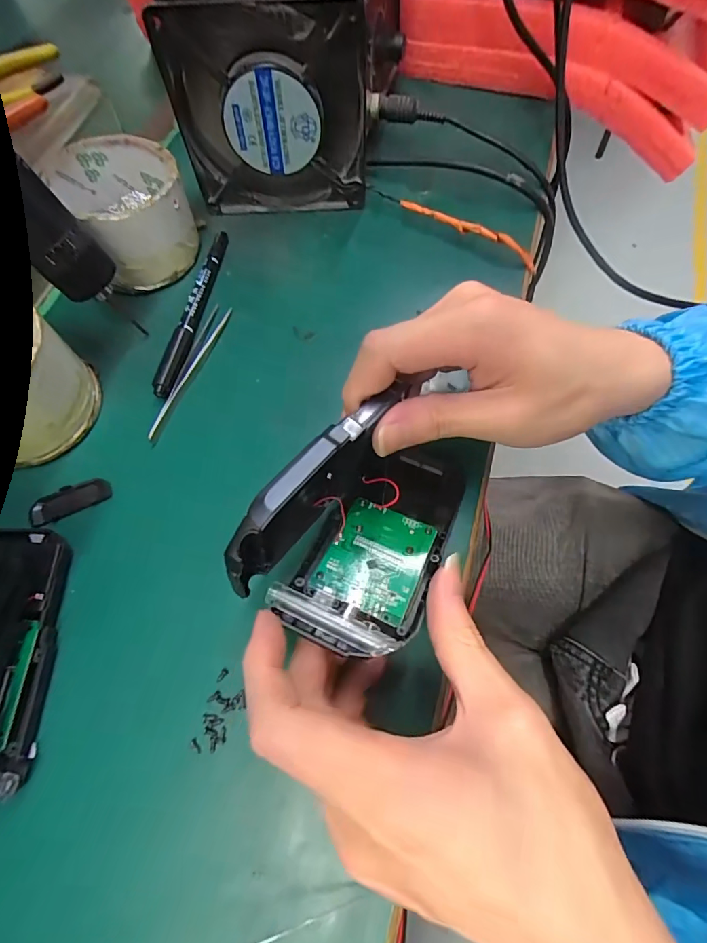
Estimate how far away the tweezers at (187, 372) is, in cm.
28.2
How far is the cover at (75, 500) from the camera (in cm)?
25.2
